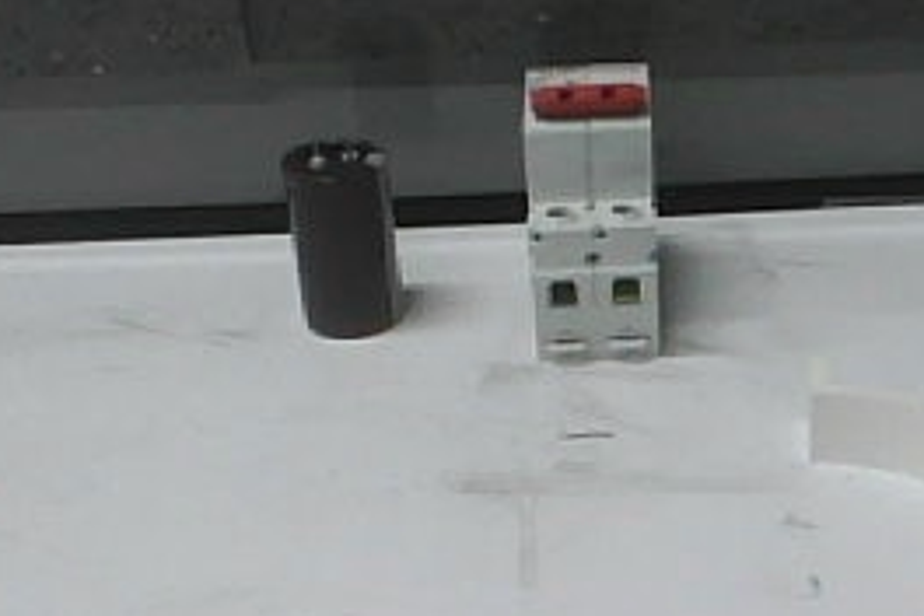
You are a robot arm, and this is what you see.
**Question:** What is the true length of the dark cylinder located at (337, 243), not its size in pixels (cm)?
**Answer:** 5.6

**Question:** Jaw opening for the dark cylinder located at (337, 243) (cm)?
**Answer:** 2.8

**Question:** Give me the depth of the white switch located at (593, 211). [cm]
**Answer:** 46.9

